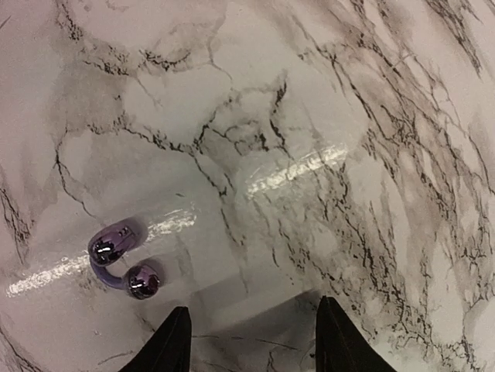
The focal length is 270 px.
fingers to the shiny purple earbud seen at (119, 238) forward along the tool axis = 0.010 meters
lateral and vertical TCP move to the shiny purple earbud seen at (119, 238) = left 0.045 meters, up 0.031 meters
